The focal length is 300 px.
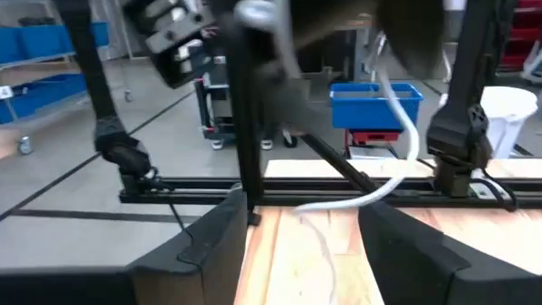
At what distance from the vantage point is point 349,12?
0.068m

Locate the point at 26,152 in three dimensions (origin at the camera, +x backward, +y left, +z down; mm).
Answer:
(-2799, 2295, 1)

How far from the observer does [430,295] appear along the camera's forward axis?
0.064m

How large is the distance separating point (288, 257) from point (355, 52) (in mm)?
2760

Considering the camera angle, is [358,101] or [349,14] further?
[358,101]

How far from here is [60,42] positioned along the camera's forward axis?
10.431ft

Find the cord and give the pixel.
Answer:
(412, 137)

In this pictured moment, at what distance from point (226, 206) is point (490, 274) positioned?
0.068m

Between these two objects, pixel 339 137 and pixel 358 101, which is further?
pixel 339 137

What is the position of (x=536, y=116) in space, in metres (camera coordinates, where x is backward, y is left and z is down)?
(-1.744, -1.613, -0.222)

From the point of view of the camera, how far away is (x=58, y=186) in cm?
222.7

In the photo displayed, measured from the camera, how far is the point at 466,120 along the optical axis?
44.3cm

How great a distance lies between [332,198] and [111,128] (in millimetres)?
414

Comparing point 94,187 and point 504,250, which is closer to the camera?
point 504,250

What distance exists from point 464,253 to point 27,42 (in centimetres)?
380.5

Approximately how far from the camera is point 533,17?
10.112ft

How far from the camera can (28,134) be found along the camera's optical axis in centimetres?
319.2

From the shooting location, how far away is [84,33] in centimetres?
48.8
